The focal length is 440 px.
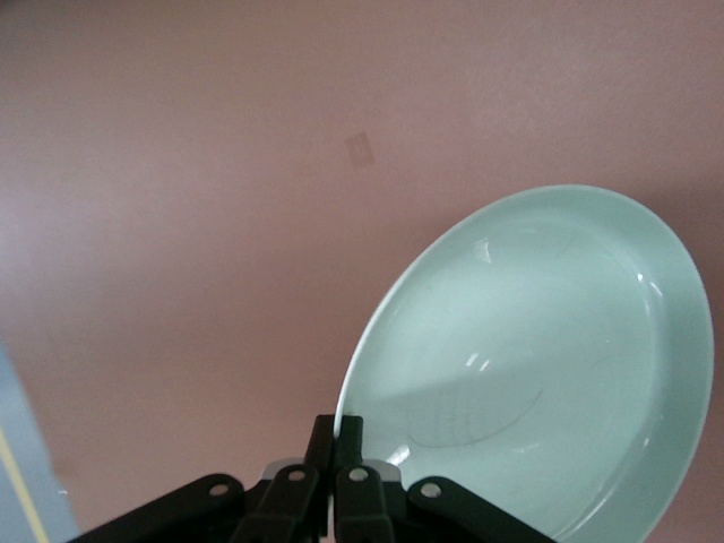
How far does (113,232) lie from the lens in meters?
0.541

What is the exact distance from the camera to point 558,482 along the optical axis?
0.193 meters

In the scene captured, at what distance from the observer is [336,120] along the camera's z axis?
0.394 meters

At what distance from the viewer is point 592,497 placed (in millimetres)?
199

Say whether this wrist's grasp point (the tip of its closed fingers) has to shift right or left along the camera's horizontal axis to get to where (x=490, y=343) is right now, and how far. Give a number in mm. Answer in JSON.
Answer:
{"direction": "right", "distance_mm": 58}

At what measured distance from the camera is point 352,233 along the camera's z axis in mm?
421

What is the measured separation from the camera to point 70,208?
0.559 m

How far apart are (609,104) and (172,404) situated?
1.973 ft

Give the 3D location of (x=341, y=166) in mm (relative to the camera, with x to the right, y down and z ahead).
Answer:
(-23, -101, 405)

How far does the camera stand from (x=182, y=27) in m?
0.424

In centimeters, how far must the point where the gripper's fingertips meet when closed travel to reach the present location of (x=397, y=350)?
4.3

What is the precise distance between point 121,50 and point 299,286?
12.29 inches

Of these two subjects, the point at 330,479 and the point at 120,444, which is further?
the point at 120,444

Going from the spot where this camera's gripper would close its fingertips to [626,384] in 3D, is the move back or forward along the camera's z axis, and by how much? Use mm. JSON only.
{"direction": "forward", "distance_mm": 27}

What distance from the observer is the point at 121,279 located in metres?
0.561

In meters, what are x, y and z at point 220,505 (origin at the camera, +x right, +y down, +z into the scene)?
(-0.035, 0.055, 0.104)

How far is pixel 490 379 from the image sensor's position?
17.2cm

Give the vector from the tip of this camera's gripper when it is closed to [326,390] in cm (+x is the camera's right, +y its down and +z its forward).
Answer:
(-3.3, 6.5, 32.4)

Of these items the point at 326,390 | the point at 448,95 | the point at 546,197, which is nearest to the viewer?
the point at 546,197

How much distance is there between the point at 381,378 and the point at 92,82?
20.40 inches

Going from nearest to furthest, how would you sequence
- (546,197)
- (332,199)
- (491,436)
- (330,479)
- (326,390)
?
(330,479) → (546,197) → (491,436) → (332,199) → (326,390)

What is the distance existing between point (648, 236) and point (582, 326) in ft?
0.139

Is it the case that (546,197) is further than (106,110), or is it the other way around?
(106,110)

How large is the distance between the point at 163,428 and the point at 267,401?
0.668 feet

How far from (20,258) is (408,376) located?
699mm

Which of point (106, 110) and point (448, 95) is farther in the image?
point (106, 110)

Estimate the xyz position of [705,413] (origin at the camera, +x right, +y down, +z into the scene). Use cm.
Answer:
(14.6, 5.9, 18.7)
